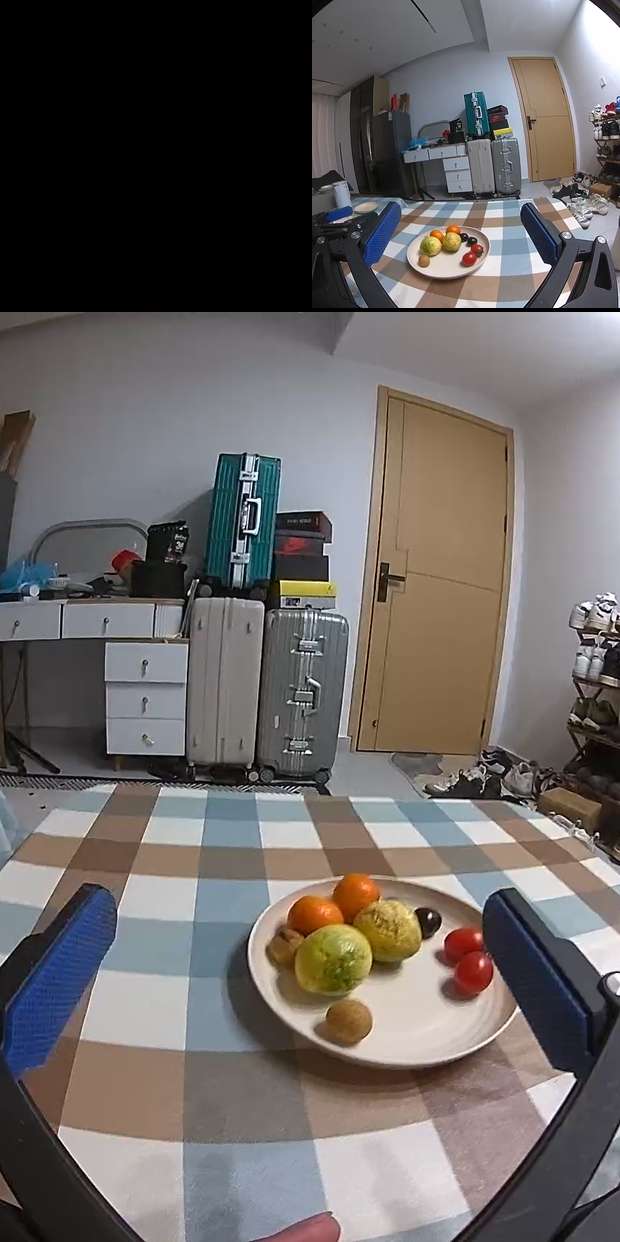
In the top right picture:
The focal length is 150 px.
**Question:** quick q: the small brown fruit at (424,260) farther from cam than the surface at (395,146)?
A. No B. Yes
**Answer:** A.

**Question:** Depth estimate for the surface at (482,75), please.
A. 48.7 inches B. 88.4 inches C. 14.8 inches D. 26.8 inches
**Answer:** B.

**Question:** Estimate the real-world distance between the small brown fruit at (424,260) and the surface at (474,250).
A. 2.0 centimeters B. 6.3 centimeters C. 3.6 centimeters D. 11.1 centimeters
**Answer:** D.

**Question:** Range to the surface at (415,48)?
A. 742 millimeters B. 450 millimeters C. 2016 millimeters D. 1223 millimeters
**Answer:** C.

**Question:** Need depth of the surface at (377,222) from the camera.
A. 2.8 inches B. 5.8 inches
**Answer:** A.

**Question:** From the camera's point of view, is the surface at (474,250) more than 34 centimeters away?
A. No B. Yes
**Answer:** A.

